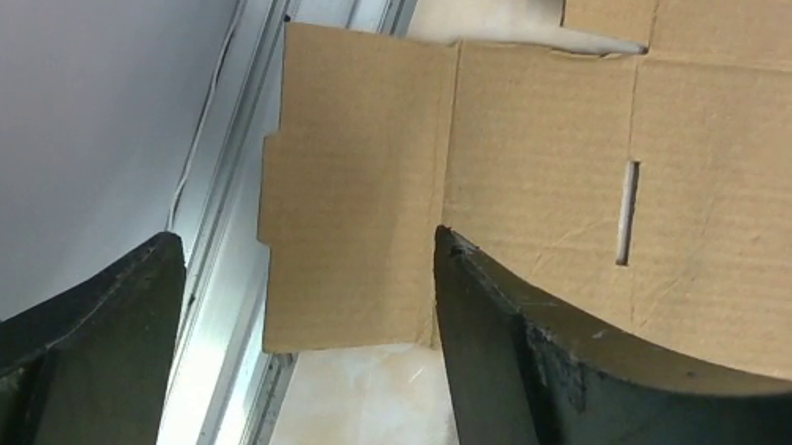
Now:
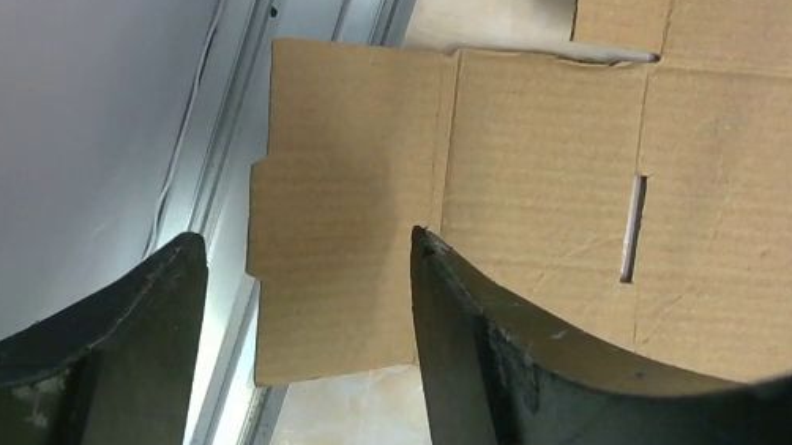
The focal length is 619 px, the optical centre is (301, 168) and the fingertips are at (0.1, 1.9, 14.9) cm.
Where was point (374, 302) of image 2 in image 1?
[378, 277]
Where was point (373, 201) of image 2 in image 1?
[378, 179]
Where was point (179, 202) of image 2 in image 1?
[194, 196]
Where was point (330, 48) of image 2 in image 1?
[339, 33]
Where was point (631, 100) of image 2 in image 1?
[622, 89]
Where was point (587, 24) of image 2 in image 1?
[576, 11]
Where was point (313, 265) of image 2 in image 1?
[320, 237]
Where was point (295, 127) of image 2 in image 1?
[306, 104]
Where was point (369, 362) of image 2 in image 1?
[373, 336]
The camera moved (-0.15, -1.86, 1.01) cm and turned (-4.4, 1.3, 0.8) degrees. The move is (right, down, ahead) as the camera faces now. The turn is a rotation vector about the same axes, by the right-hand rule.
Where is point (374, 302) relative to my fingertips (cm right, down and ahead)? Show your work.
Same point in image 1: (378, 277)
Lens distortion: small
Without the rotation = (378, 277) rotated by (4.4, -1.3, -0.8) degrees = (364, 227)
Disparity in y = 227 - 302 = -75 px
Pixels from centre = 227 - 168 = 59 px
Depth = (focal length · move down - pixels from centre · move ahead) / disparity = (619 · (-1.86) - 59 · 1.01) / (-75) = (-1151.34 - 59.59) / (-75) = -1210.93 / (-75) = 16.1 cm
Right of the camera = (x - centre x) · depth / focal length = (374 - 301) · 16.1 / 619 = 1.9 cm
Down from the camera = (y - centre y) · depth / focal length = (302 - 168) · 16.1 / 619 = 3.5 cm
From the fingertips = (right, down, depth) - fingertips = (1.9, 3.5, 16.1) - (0.1, 1.9, 14.9) = (1.8, 1.6, 1.2) cm
Would the fingertips close on that exact spot? no
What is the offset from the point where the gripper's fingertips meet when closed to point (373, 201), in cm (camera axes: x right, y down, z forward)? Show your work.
Same point in image 1: (378, 179)
Lens distortion: small
Without the rotation = (378, 179) rotated by (4.4, -1.3, -0.8) degrees = (364, 130)
Disparity in y = 130 - 201 = -71 px
Pixels from centre = 130 - 168 = -38 px
Depth = (focal length · move down - pixels from centre · move ahead) / disparity = (619 · (-1.86) - (-38) · 1.01) / (-71) = (-1151.34 - (-38.38)) / (-71) = -1112.96 / (-71) = 15.7 cm
Right of the camera = (x - centre x) · depth / focal length = (373 - 301) · 15.7 / 619 = 1.8 cm
Down from the camera = (y - centre y) · depth / focal length = (201 - 168) · 15.7 / 619 = 0.8 cm
From the fingertips = (right, down, depth) - fingertips = (1.8, 0.8, 15.7) - (0.1, 1.9, 14.9) = (1.7, -1.1, 0.8) cm
Would the fingertips close on that exact spot? maybe
